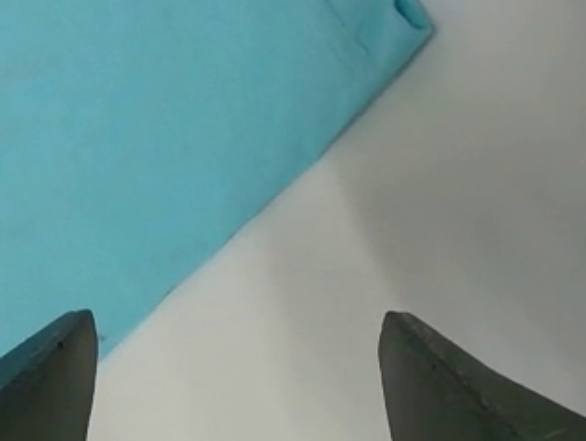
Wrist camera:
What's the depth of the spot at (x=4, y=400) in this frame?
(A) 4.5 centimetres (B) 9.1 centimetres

(B) 9.1 centimetres

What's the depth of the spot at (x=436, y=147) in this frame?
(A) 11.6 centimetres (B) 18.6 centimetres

(B) 18.6 centimetres

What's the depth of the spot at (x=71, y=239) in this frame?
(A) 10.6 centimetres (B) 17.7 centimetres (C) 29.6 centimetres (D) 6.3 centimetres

(C) 29.6 centimetres

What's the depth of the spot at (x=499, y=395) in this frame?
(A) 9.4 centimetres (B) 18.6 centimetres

(A) 9.4 centimetres

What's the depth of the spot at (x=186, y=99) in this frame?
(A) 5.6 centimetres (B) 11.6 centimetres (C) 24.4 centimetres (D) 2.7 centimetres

(C) 24.4 centimetres

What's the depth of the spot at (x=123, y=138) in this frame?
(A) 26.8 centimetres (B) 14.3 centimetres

(A) 26.8 centimetres

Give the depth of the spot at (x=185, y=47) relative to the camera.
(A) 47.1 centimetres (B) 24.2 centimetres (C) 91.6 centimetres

(B) 24.2 centimetres

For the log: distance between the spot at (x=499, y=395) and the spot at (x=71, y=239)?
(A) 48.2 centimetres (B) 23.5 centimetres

(B) 23.5 centimetres

